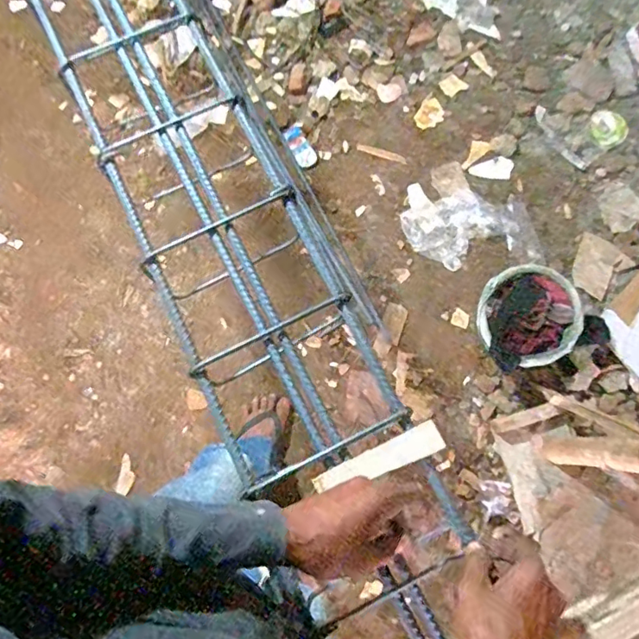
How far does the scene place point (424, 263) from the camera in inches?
58.68

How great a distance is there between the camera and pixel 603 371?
1.385 meters

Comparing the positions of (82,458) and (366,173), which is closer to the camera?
(82,458)

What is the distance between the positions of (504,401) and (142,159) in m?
1.171

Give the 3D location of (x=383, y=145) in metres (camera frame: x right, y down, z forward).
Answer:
(0.190, -0.515, 1.567)

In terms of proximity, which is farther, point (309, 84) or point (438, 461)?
point (309, 84)

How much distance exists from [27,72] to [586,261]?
5.494 ft

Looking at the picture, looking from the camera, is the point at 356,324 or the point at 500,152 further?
the point at 500,152

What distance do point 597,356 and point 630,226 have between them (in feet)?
1.356

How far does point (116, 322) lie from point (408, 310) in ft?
2.573

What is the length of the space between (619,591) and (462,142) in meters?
1.313

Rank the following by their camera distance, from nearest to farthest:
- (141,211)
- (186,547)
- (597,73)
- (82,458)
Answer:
1. (186,547)
2. (82,458)
3. (141,211)
4. (597,73)

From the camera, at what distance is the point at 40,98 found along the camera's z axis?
1.491m

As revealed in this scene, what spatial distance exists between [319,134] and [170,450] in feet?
3.191

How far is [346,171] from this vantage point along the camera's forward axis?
1.536m

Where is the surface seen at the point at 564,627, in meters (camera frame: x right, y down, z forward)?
(0.247, 0.311, 0.534)

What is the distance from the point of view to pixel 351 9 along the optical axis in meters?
1.642

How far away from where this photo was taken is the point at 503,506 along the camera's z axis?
4.292 feet

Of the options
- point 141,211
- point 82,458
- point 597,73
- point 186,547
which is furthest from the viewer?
point 597,73

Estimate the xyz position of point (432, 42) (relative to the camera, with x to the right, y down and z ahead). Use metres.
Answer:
(0.350, -0.859, 1.644)

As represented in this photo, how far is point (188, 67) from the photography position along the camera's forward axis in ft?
5.280

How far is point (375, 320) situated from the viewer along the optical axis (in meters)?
1.409

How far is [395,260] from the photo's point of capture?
148.8 centimetres
